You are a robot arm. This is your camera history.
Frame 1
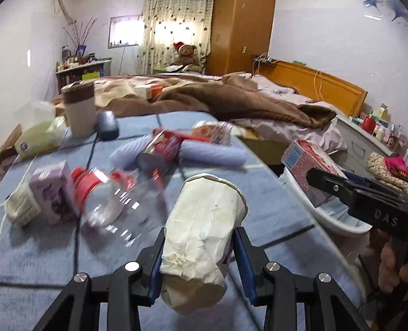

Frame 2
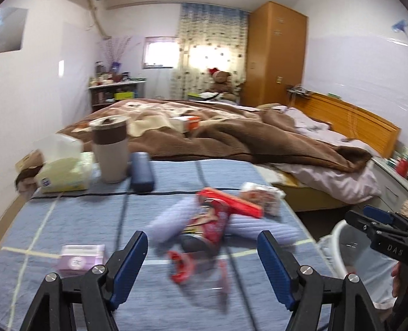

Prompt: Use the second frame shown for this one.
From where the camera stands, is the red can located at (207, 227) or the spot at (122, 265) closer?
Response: the spot at (122, 265)

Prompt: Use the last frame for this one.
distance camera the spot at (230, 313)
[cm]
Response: ~15.3 cm

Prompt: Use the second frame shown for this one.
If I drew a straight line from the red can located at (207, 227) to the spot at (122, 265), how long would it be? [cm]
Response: ~15.5 cm

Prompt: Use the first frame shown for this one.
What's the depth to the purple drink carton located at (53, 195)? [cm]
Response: ~15.5 cm

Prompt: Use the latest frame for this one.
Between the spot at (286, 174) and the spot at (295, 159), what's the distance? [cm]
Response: ~7.9 cm

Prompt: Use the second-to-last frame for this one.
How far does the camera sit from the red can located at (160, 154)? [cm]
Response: ~25.3 cm

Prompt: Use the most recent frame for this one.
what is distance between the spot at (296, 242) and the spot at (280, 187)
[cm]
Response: ~45.0 cm

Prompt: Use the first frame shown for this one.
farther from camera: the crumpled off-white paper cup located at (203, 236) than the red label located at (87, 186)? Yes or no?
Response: no

